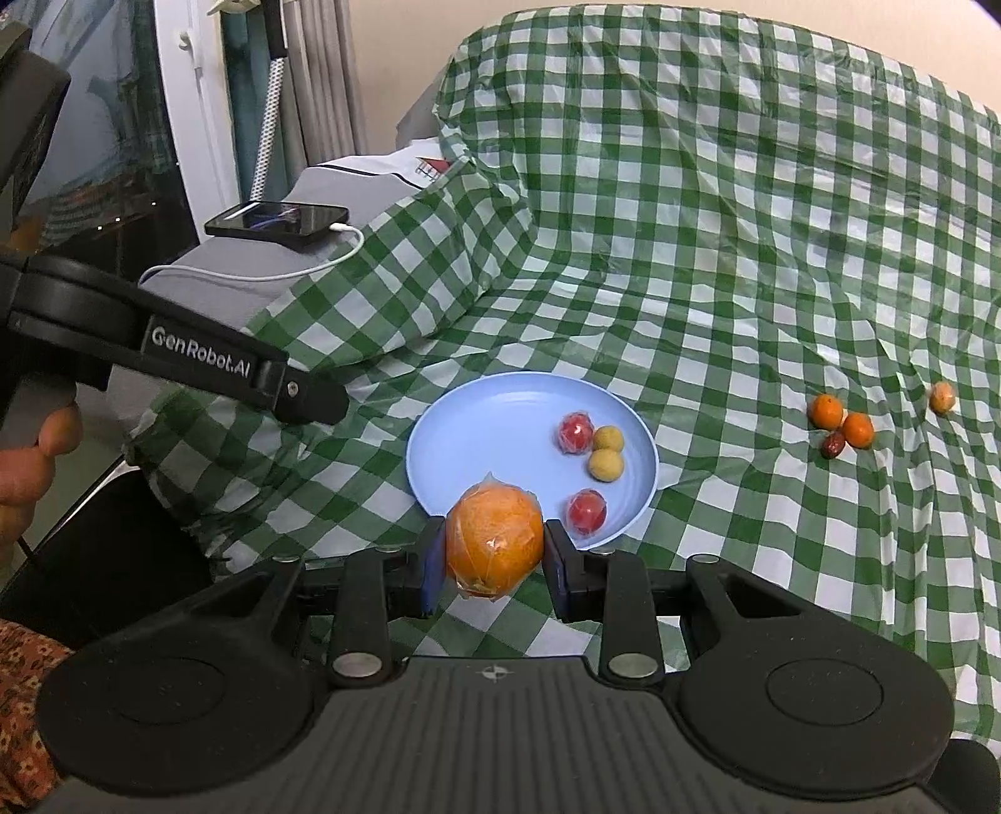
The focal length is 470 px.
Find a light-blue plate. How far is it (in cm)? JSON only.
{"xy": [495, 425], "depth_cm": 41.2}
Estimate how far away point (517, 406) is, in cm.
42.9
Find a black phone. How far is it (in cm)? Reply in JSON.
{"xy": [293, 224], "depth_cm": 39.8}
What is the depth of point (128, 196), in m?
0.908
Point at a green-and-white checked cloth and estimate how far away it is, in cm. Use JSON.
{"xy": [721, 218], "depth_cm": 55.3}
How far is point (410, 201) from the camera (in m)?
0.507
